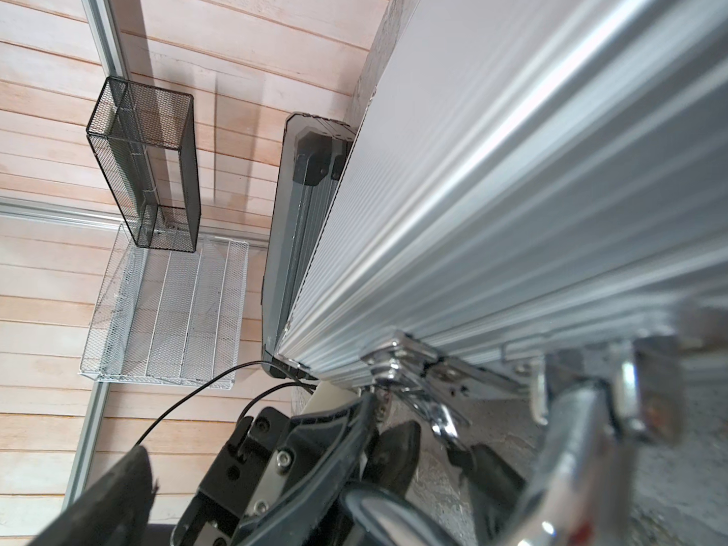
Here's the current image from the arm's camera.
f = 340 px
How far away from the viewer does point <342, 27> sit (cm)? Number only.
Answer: 49.0
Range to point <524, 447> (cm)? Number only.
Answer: 18.8
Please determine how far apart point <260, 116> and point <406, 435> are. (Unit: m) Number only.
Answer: 0.623
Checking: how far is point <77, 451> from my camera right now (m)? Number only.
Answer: 0.628
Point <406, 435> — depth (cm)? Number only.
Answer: 11.8
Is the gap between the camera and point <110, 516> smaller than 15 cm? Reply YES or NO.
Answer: YES
